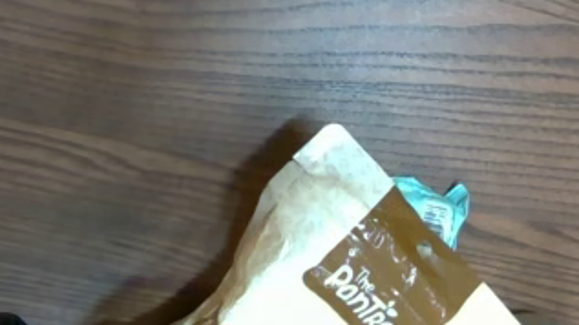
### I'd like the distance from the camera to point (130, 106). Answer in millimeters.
roughly 322 millimeters

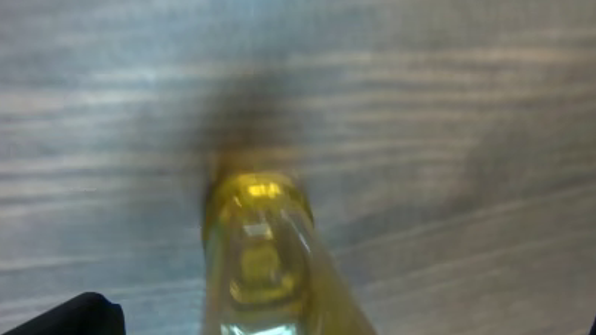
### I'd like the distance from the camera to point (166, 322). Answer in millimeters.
roughly 218 millimeters

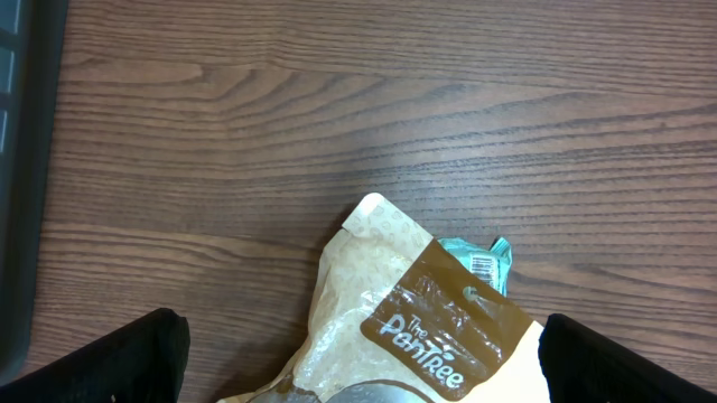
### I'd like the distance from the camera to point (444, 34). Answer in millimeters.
roughly 255 millimeters

